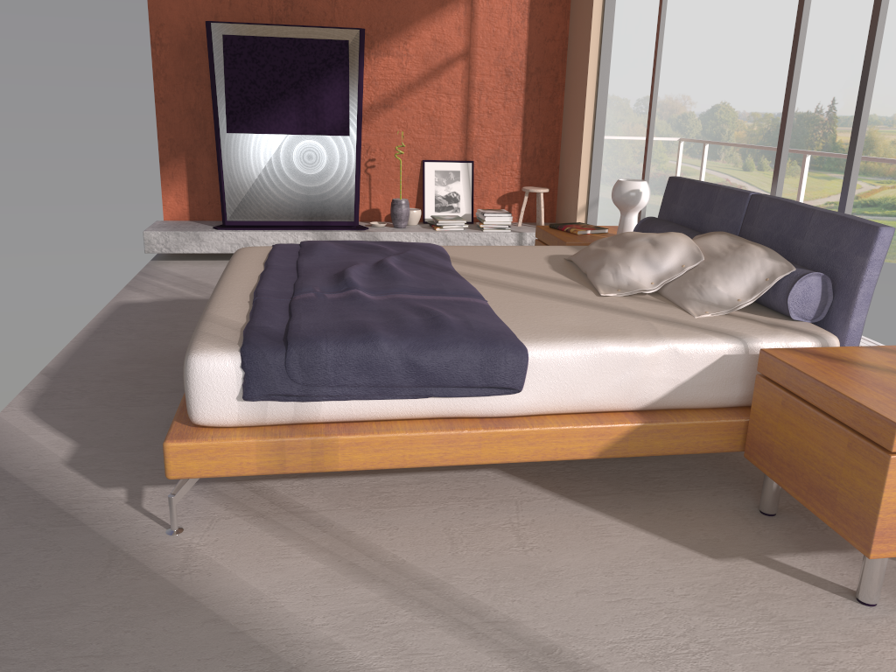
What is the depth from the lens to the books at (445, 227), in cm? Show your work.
Edges: (431, 226), (465, 227)
Actual size parallel to the image plane ≈ 29.5 cm
Size in pixels = √((465 - 431)² + (227 - 226)²) = 34 px
Focal length ≈ 780 px
Distance from the camera = focal length · actual size / size in pixels = 780 · 29.5 / 34 = 676.8 cm
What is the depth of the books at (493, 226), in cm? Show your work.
Edges: (478, 227), (511, 227)
Actual size parallel to the image plane ≈ 28.2 cm
Size in pixels = 511 - 478 = 33 px
Distance from the camera = focal length · actual size / size in pixels = 780 · 28.2 / 33 = 666.5 cm
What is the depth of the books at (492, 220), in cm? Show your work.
Edges: (478, 220), (512, 219)
Actual size parallel to the image plane ≈ 29.5 cm
Size in pixels = √((512 - 478)² + (220 - 219)²) = 34 px
Distance from the camera = focal length · actual size / size in pixels = 780 · 29.5 / 34 = 676.8 cm
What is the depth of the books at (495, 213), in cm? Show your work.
Edges: (475, 212), (511, 213)
Actual size parallel to the image plane ≈ 30.8 cm
Size in pixels = √((511 - 475)² + (213 - 212)²) = 36 px
Distance from the camera = focal length · actual size / size in pixels = 780 · 30.8 / 36 = 667.3 cm
